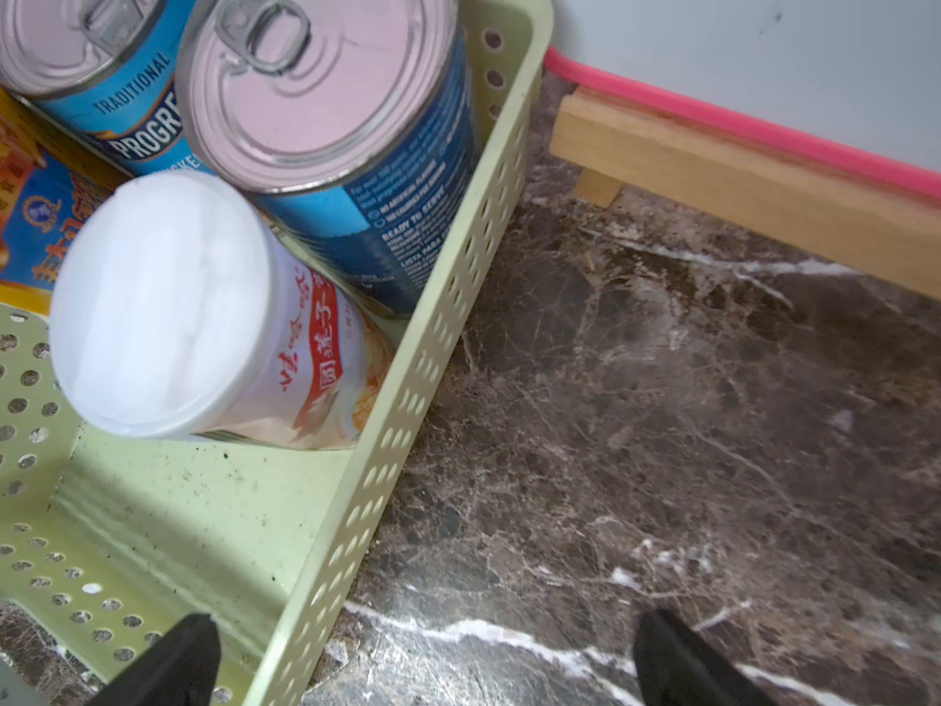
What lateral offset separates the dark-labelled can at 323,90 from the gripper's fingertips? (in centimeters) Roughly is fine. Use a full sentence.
For the fingers to line up with the dark-labelled can at 323,90, the hand should shift 3 cm left.
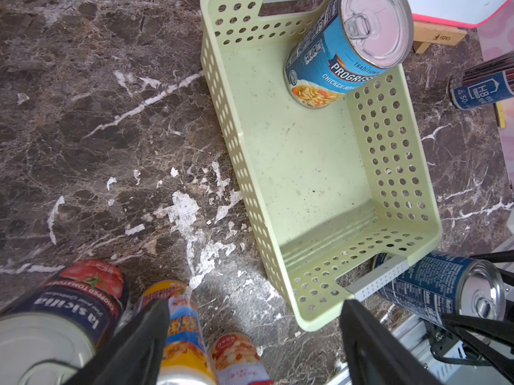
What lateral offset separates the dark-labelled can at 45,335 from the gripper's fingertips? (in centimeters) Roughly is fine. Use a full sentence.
For the fingers to line up with the dark-labelled can at 45,335, the hand should shift 11 cm left.
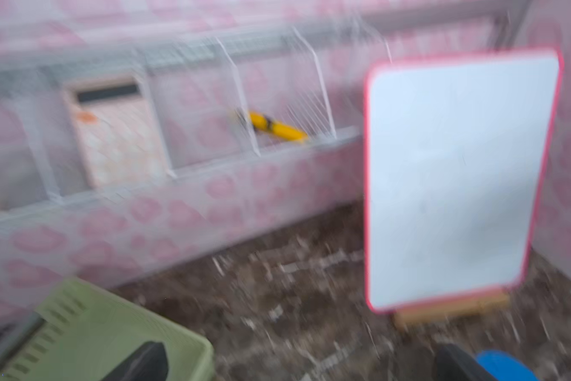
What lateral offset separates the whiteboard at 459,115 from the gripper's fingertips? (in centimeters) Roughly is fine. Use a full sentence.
For the fingers to line up with the whiteboard at 459,115, the hand should shift 20 cm right.
